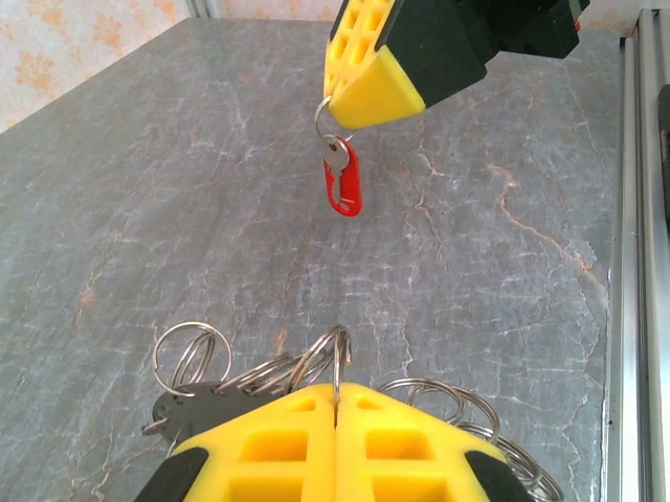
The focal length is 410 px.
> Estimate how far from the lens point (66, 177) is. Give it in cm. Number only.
44.7
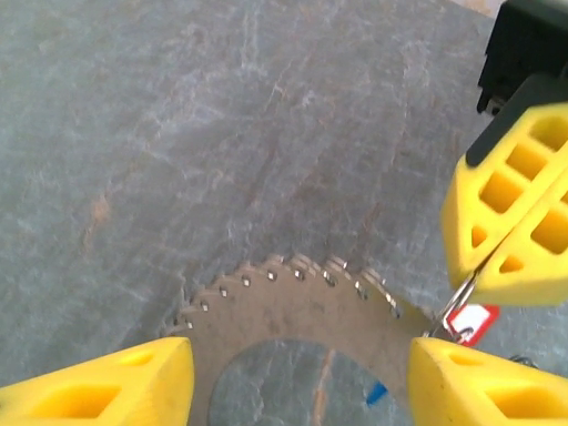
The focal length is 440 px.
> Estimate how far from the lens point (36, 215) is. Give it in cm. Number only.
27.6
